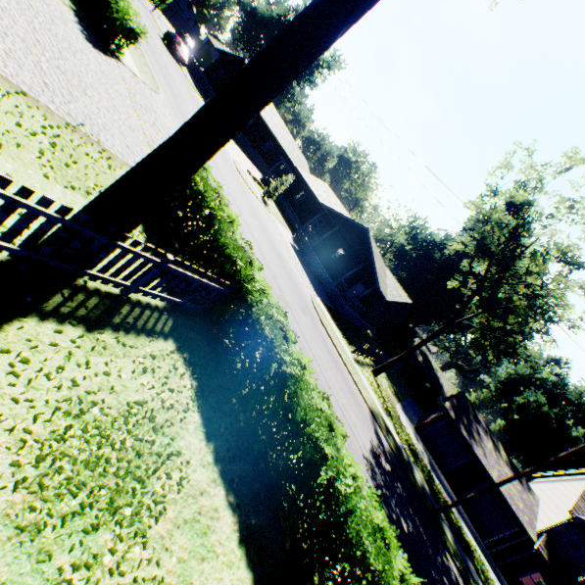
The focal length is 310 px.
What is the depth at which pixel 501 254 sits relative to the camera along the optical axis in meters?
20.0

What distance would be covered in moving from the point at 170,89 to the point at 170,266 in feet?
74.2

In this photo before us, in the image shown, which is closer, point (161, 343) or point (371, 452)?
point (161, 343)

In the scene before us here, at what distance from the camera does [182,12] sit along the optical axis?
207 feet

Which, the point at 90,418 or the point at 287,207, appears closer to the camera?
the point at 90,418

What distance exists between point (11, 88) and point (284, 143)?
44.0 m

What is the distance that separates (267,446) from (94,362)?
3800 mm

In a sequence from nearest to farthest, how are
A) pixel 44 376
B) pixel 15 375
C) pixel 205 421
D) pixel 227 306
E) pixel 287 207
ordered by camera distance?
1. pixel 15 375
2. pixel 44 376
3. pixel 205 421
4. pixel 227 306
5. pixel 287 207

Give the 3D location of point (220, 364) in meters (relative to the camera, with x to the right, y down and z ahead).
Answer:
(-1.69, 1.70, 7.47)

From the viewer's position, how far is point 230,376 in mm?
7535

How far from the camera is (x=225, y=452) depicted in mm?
6140

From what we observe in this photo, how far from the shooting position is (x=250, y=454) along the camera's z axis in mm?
6731

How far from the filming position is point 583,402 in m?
54.3

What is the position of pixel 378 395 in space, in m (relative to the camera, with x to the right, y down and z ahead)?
(6.36, 7.56, 22.84)

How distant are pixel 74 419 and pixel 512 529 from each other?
33182mm

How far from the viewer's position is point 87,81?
10.9 meters

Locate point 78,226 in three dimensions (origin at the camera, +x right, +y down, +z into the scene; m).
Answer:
(-3.12, -0.96, 4.66)

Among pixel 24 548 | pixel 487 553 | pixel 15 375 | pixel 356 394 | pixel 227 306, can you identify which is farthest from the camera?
pixel 487 553

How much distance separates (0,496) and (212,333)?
17.3ft

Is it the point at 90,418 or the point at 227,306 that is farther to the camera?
the point at 227,306

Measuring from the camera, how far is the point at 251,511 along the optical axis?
5.79 metres

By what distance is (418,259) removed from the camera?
4732 cm

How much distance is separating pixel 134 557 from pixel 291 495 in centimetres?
373
